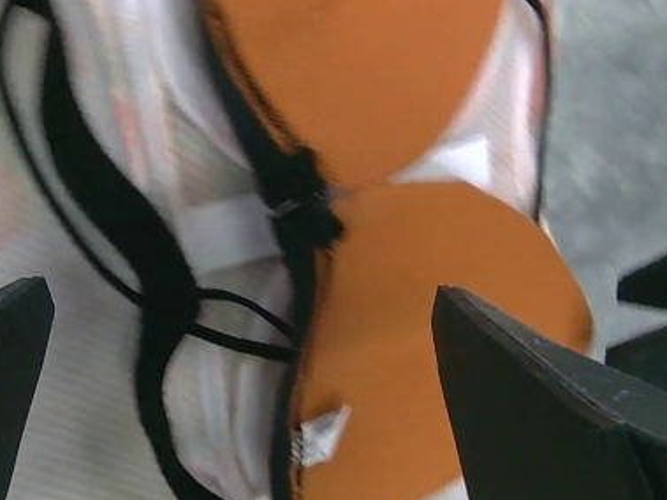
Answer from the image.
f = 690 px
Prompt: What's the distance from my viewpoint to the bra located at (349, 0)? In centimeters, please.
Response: 23.0

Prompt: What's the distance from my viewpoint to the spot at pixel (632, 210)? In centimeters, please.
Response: 37.5

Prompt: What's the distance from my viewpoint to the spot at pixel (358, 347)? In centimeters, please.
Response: 22.2

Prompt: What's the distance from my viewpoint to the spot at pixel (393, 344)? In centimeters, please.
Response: 23.1

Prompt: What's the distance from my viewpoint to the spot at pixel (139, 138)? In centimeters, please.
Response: 21.1

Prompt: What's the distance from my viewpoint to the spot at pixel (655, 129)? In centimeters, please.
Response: 38.2

